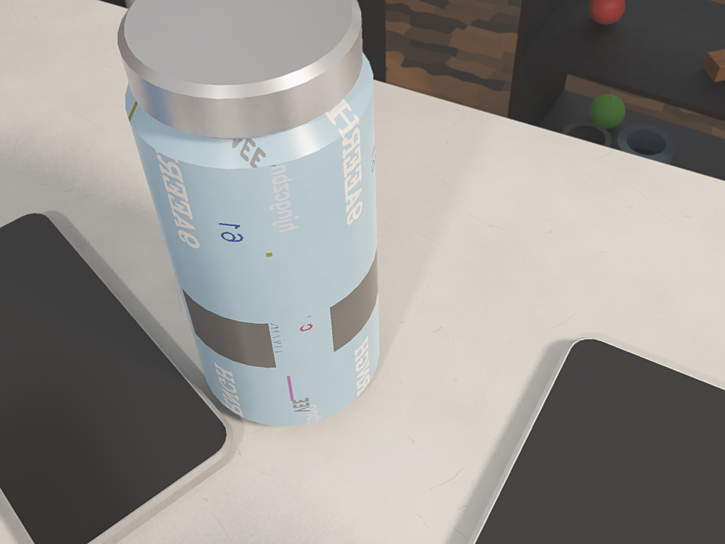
### How much further away from here is the spot at column 706, row 515 than the jar seen at column 263, row 192?
[a] 3 inches
[b] 2 inches
[b]

### How much further away from here is the spot at column 556, row 287 than the spot at column 282, row 170?
[a] 5 inches
[b] 10 inches
[a]

### How much further away from here is the spot at column 597, row 431 than the spot at column 292, row 88?
[a] 7 inches
[b] 4 inches
[b]

### How far off is the jar seen at column 263, row 192 from the spot at column 260, row 508?
[a] 18 inches
[b] 9 inches
[c] 5 inches
[c]

